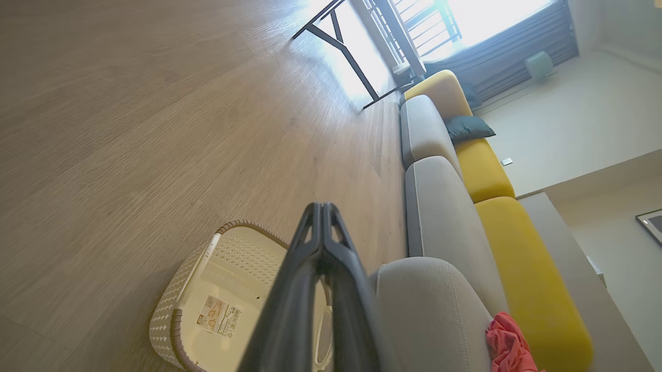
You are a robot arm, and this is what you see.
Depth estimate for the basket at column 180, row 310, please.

313 mm

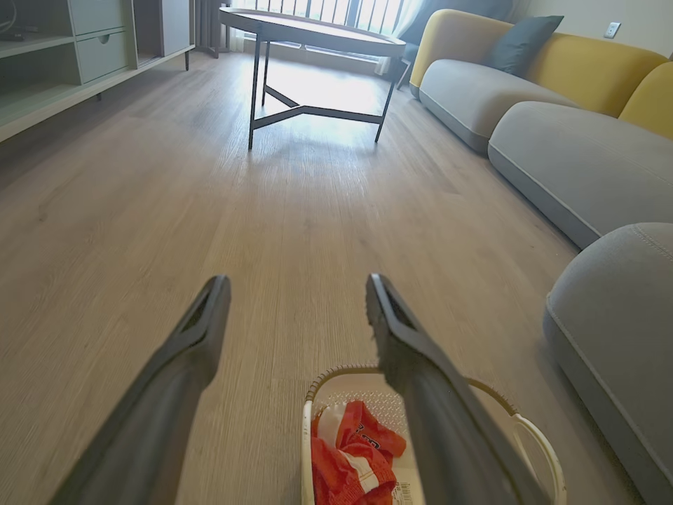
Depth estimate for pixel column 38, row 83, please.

1050 mm

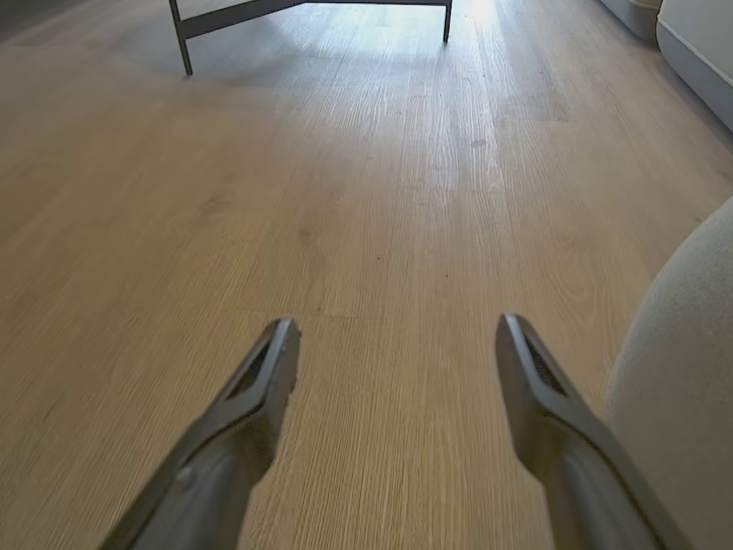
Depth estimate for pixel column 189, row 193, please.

806 mm

